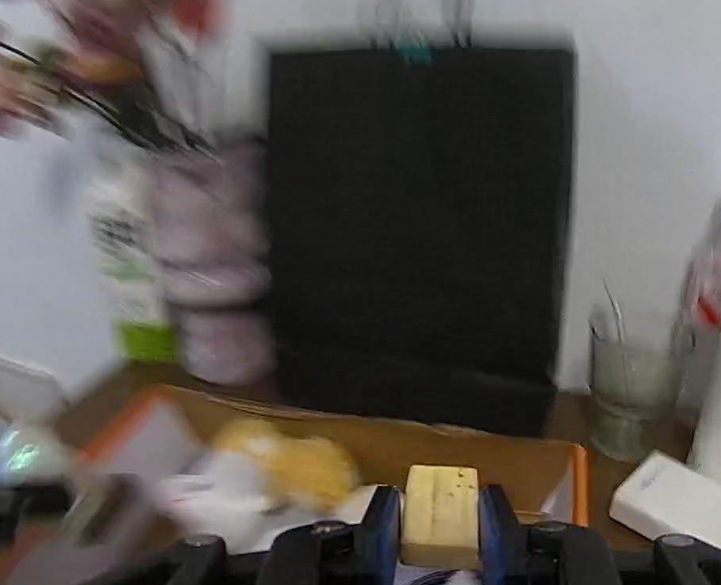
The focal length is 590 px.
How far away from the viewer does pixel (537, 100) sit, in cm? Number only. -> 36.0
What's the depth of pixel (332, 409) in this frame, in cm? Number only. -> 53.3
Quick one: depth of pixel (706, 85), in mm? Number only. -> 394
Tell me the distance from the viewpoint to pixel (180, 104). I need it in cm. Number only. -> 47.5
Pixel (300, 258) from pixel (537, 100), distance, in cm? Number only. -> 23.2
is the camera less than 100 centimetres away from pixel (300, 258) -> Yes.
